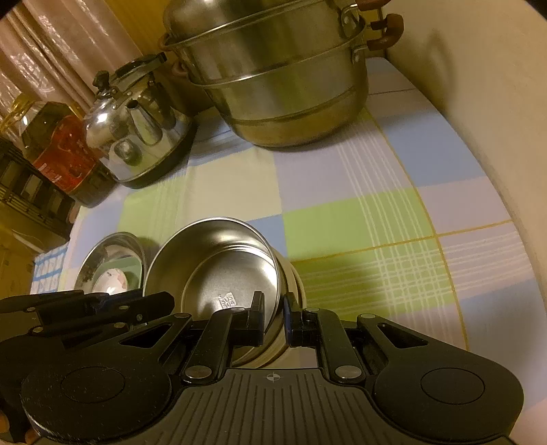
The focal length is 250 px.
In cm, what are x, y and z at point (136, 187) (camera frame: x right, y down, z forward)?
(-29.0, -10.4, 48.7)

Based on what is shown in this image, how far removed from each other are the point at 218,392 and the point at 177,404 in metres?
0.01

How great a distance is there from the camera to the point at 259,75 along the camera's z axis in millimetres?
259

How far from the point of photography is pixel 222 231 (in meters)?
0.19

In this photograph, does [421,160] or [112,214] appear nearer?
[421,160]

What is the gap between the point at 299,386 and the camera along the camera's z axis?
53 mm

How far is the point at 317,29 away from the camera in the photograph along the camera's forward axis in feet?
0.69

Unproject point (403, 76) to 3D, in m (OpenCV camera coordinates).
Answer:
(0.260, -0.315, 0.383)

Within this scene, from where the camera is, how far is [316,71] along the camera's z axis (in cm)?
25.5

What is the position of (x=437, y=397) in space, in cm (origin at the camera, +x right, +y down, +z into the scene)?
(3.8, 3.7, 4.1)

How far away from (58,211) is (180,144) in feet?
6.82

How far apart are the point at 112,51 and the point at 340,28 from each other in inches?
56.80

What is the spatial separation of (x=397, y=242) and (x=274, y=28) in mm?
271

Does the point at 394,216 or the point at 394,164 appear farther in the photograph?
the point at 394,164

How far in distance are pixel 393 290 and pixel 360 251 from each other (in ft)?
0.19

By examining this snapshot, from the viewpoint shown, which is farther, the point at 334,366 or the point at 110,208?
the point at 110,208

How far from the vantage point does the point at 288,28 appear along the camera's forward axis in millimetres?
206

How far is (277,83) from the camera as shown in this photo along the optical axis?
26.8cm

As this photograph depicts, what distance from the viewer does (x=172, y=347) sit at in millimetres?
69

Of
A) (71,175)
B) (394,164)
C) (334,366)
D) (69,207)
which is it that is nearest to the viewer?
(334,366)

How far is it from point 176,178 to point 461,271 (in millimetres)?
476

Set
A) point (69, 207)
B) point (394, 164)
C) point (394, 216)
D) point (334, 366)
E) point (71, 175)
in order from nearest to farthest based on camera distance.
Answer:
1. point (334, 366)
2. point (394, 216)
3. point (394, 164)
4. point (71, 175)
5. point (69, 207)

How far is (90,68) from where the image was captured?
96.4 cm
